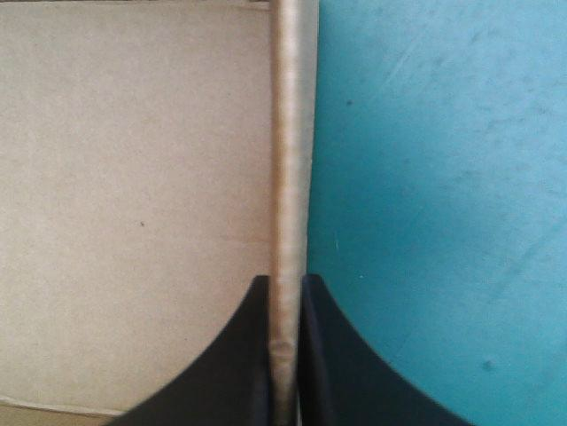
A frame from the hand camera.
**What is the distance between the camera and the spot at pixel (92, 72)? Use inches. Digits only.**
7.1

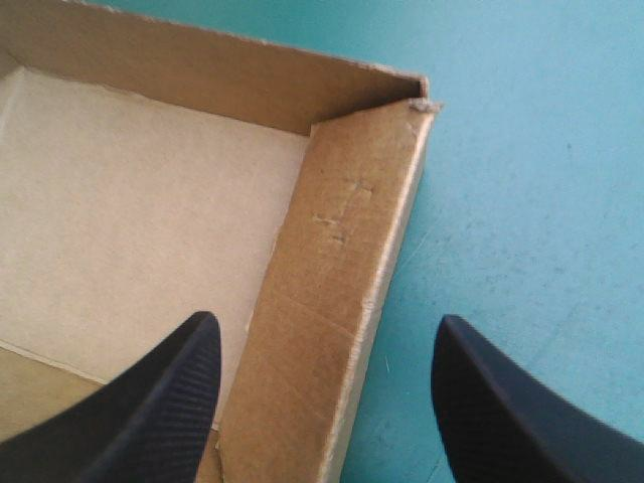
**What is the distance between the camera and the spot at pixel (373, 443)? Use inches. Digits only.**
10.3

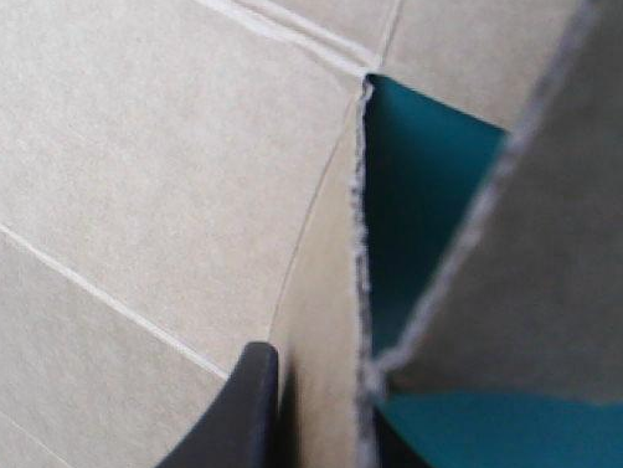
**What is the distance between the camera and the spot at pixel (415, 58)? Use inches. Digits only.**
4.5

